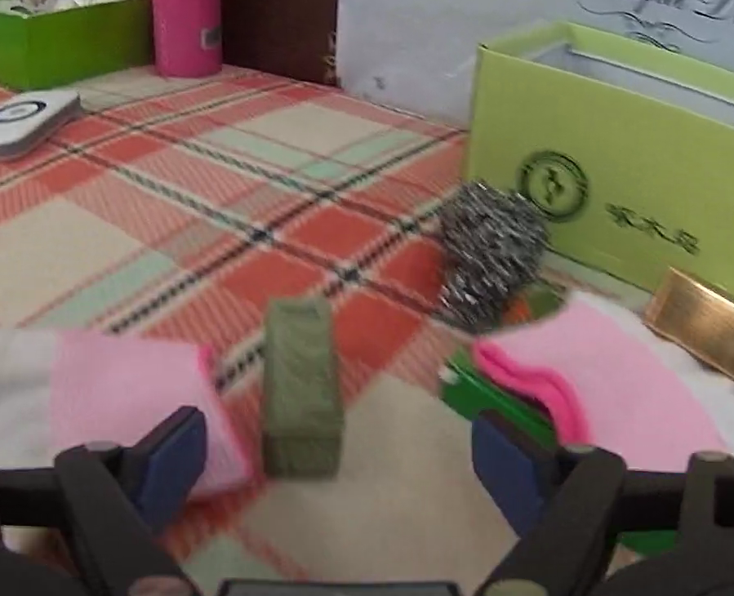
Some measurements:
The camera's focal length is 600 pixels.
(1) The point at (297, 84) or the point at (75, 518): which one is farther away from the camera?
Solution: My answer is the point at (297, 84).
(2) For this image, determine the depth of the point at (24, 237). Give it in cm. Round it.
Solution: Its depth is about 26 centimetres.
(3) Estimate the distance between the camera and the point at (49, 326). Give it in cm. Round it.
Solution: Somewhere near 21 centimetres.
(4) How far does the point at (28, 429) lie from the point of view of this shot? Give it in cm. Round it.
Solution: That's 15 centimetres.
(5) Estimate how far from the lens the point at (13, 185) is. Give it in cm. Round it.
Solution: Looks like 30 centimetres.
(6) How far into the scene is the point at (584, 229), counting from the camera? Give it in cm. Round it.
Solution: It's roughly 27 centimetres from the lens.
(7) What's the length of the vector from the point at (584, 229) to the point at (49, 326)? Give it in cm. Round it.
Solution: About 24 centimetres, straight-line.
